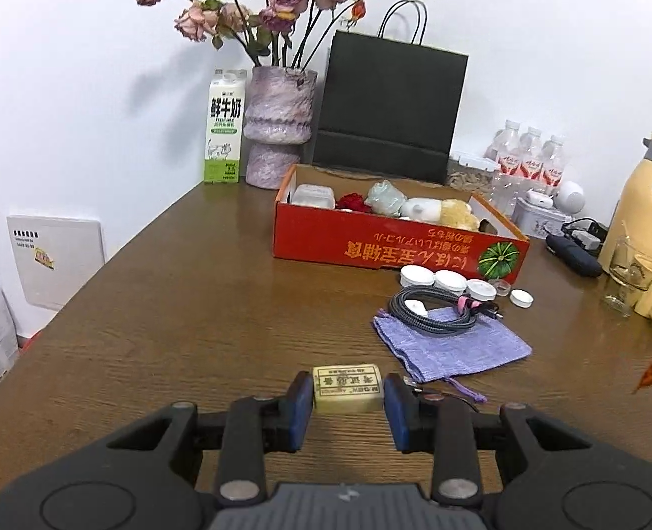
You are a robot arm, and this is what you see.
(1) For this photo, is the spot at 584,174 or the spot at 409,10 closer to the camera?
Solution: the spot at 409,10
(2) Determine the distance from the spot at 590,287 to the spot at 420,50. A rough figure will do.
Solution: 0.52 m
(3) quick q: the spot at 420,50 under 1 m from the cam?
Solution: yes
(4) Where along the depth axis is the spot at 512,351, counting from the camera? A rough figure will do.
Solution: 0.33 m
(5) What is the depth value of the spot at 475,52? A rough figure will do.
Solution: 0.66 m
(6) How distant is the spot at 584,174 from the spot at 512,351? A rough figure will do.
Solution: 0.71 m
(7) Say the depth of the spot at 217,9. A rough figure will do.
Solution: 0.53 m
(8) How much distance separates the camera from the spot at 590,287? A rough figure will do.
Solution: 0.51 m
